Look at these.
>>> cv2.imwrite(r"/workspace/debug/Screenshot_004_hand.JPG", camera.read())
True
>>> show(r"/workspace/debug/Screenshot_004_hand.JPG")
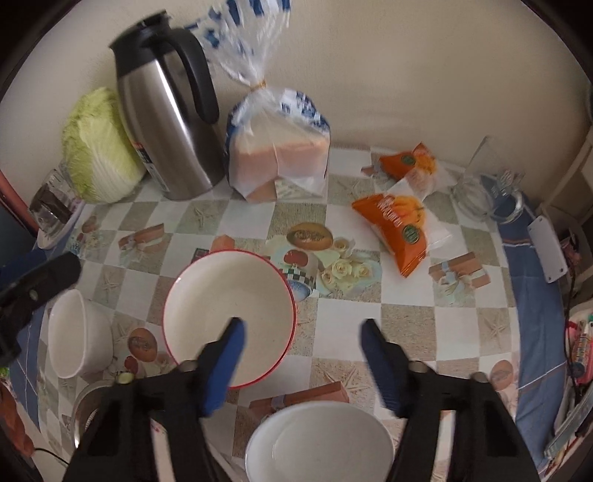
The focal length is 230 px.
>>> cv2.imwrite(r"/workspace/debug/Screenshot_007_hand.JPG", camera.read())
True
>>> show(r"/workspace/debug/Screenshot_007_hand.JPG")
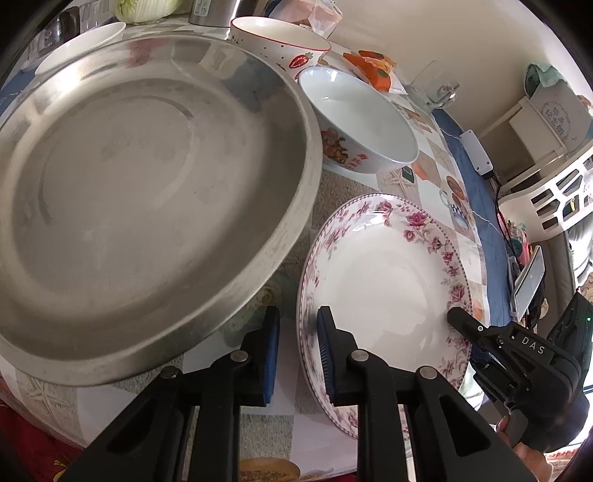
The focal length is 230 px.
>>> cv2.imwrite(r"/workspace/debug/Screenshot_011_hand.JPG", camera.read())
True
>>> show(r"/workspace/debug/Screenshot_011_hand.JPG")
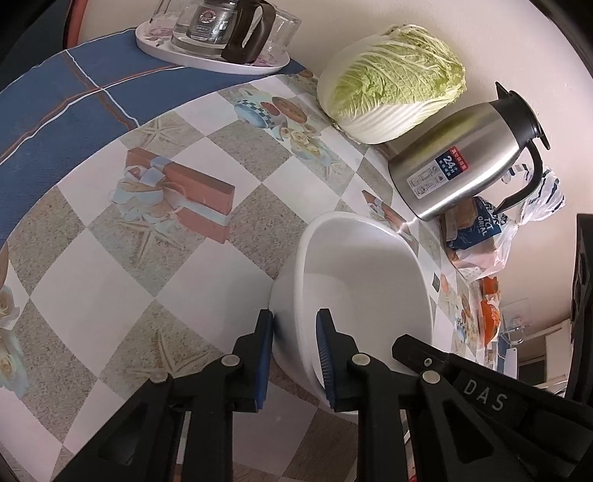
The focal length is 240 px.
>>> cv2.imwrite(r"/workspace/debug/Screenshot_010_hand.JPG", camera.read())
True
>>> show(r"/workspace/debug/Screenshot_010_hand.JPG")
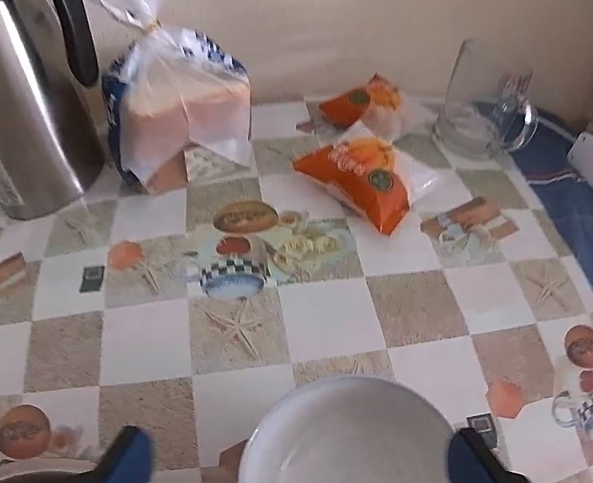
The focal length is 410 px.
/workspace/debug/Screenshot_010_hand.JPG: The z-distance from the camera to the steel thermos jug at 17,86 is 10.7 in.
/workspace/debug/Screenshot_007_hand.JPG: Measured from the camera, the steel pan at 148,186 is 3.8 in away.
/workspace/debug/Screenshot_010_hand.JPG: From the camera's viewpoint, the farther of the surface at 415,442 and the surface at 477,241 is the surface at 477,241.
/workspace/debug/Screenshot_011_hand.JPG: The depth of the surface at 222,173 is 6.9 in.
